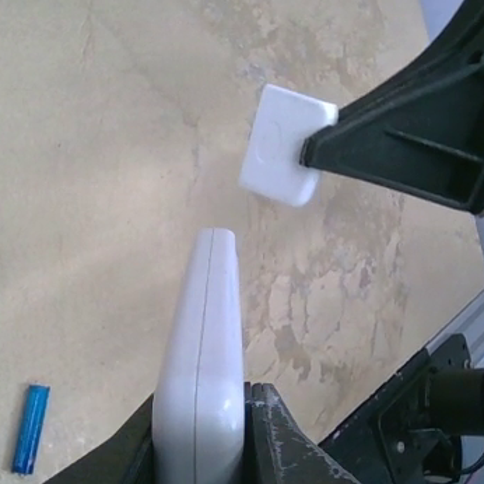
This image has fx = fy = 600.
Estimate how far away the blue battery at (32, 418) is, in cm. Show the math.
Physical span ~ 4.2 cm
Edges: (22, 473), (39, 385)
Apparent span = sqrt((39 - 22)**2 + (473 - 385)**2) = 90 px
Depth = focal length * physical span / apparent span = 600 * 4.2 / 90 = 28.0 cm
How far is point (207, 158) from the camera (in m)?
0.414
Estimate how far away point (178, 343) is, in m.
0.121
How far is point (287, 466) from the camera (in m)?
0.092
